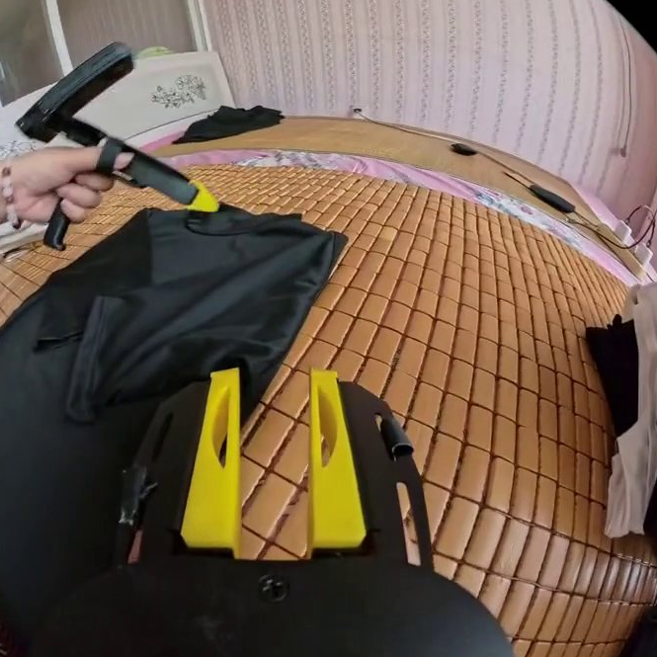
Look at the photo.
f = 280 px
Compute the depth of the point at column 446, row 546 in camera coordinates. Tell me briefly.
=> 13.3 centimetres, roughly.
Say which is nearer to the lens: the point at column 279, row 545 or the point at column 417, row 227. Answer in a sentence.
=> The point at column 279, row 545 is nearer the lens.
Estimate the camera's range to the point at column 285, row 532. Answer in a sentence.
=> It's about 13.6 centimetres away.
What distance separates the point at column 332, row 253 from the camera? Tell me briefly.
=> 32.1 centimetres from the camera.
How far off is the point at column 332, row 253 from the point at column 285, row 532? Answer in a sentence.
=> I'd say 28.0 centimetres.
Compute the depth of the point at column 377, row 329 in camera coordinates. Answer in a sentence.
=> The camera is 25.6 centimetres from the point at column 377, row 329.
